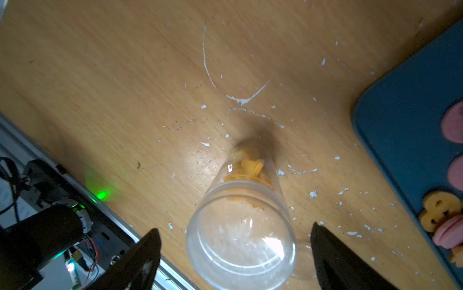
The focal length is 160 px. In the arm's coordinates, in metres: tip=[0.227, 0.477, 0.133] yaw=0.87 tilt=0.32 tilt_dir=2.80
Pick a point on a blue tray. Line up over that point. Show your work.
Blue tray: at (401, 108)
Spot straight below the gripper: (235, 236)
Offset right in the image ≈ 0.167 m
Offset up in the image ≈ 0.075 m
Image right, in the arm's axes = (cos(yaw), sin(yaw)) = (cos(0.87), sin(0.87)) = (0.645, 0.764)
Image up, in the arm's axes = (-sin(yaw), cos(yaw)) = (-0.764, 0.645)
Move = offset right × image right + offset up × image up = 0.167 × (0.645, 0.764) + 0.075 × (-0.764, 0.645) = (0.050, 0.176) m
Target = tip + move = (0.227, 0.477) + (0.050, 0.176) = (0.277, 0.653) m
Length of the move = √(0.050² + 0.176²) = 0.183 m
Lined up before the move (within 0.02 m)? 0.183 ≥ 0.02, so no
